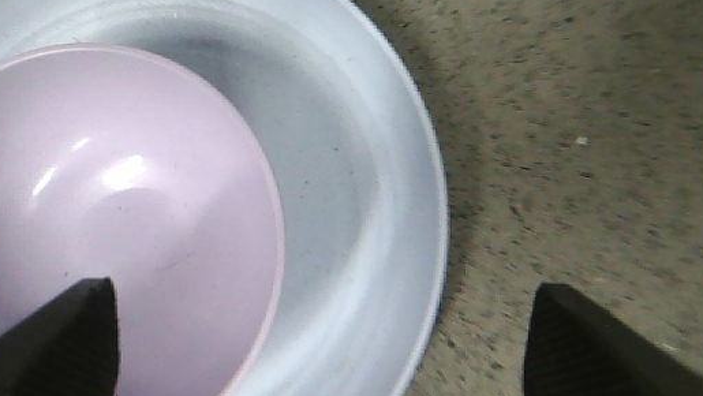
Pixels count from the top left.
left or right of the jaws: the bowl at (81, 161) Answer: left
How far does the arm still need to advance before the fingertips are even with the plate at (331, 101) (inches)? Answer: about 5.8 inches
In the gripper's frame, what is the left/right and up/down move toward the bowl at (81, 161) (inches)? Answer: left: 3.7 inches, down: 0.9 inches
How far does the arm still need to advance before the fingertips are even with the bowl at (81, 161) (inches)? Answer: about 5.6 inches
